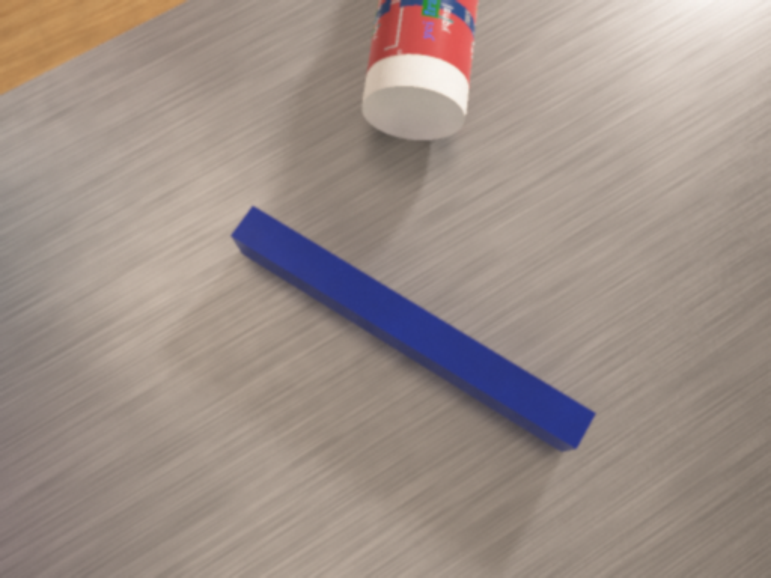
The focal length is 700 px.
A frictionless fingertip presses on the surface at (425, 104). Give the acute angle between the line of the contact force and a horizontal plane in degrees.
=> 0
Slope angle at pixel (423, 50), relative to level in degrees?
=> 4
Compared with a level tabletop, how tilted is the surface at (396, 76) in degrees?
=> 21
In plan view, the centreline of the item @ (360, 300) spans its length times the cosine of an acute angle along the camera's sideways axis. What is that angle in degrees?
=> 32
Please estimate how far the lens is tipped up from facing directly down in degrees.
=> 16
